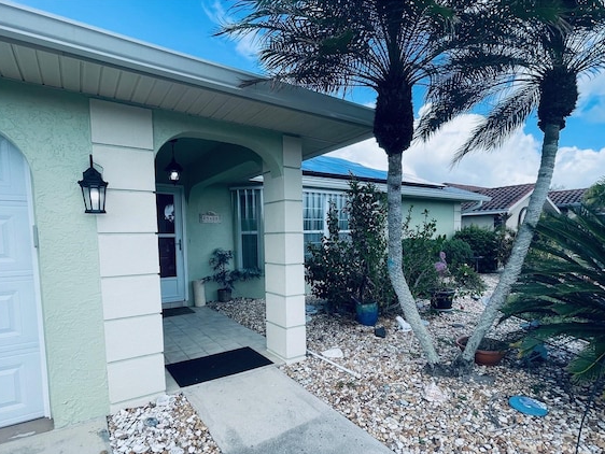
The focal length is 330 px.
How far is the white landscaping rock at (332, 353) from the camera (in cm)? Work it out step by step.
Edge pixels: (321, 353), (343, 353)
Real span: about 29.5 cm
Span in pixels = 343 - 321 = 22 px
Depth = focal length * real span / span in pixels = 330 * 29.5 / 22 = 442.5 cm
